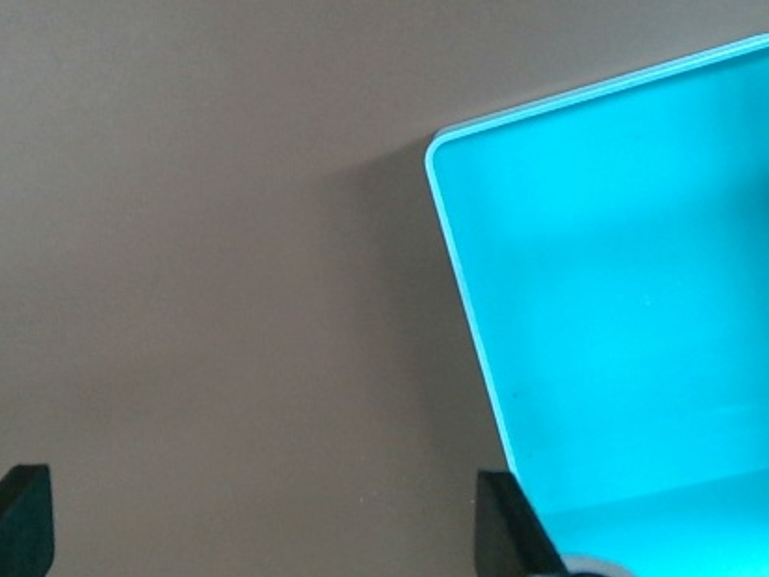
Input: The turquoise bin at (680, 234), left or right of the fingertips, and how much, in cm?
Output: 25.5 right
Input: What is the projected distance from the fingertips to the turquoise bin along the approach direction, in cm? Leave out the unit.
Output: 31.6
Input: Give the vertical distance between the gripper's pointing direction and the turquoise bin in the hand-mounted camera view. (in cm)
Output: 1.6 up
